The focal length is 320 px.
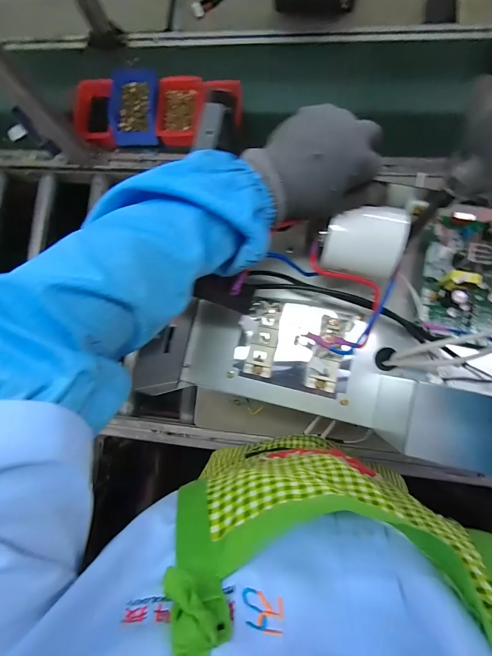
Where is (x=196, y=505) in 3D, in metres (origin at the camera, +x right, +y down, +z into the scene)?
(-0.035, 0.125, 0.227)

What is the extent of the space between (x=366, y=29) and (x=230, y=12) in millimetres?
358

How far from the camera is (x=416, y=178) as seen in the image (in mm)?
315

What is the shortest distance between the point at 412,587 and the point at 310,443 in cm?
30.3

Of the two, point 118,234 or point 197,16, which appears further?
point 197,16

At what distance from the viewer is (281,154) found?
10.63 inches

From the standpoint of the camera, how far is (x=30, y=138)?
2.752 feet

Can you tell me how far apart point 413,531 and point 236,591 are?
0.340 ft

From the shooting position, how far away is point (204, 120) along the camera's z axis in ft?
0.999

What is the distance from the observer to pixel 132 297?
21.1 centimetres

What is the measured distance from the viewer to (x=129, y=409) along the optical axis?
2.453 ft

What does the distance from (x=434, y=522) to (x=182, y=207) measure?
0.300 m

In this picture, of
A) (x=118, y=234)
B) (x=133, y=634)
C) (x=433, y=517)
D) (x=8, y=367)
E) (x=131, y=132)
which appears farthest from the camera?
(x=131, y=132)

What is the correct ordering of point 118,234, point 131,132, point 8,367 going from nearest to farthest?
point 8,367
point 118,234
point 131,132

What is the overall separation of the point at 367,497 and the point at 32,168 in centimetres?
104.8

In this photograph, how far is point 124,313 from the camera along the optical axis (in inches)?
8.64

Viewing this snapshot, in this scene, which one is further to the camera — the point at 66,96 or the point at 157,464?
the point at 157,464

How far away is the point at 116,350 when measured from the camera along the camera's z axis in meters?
0.251

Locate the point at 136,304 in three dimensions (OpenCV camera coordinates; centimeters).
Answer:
(-7.4, -1.6, 21.6)

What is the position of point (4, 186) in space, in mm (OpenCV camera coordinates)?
(-651, -381, 865)

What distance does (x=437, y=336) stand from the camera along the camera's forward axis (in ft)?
1.241

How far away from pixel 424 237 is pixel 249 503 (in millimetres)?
374

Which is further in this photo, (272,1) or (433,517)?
(272,1)
